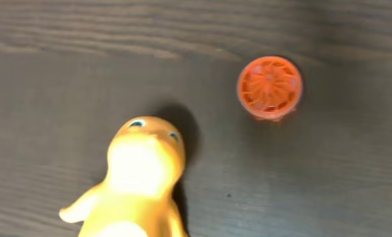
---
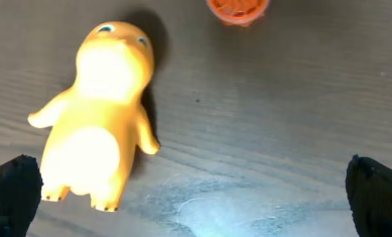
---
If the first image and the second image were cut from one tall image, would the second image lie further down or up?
Down
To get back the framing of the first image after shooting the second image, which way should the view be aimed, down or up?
Up
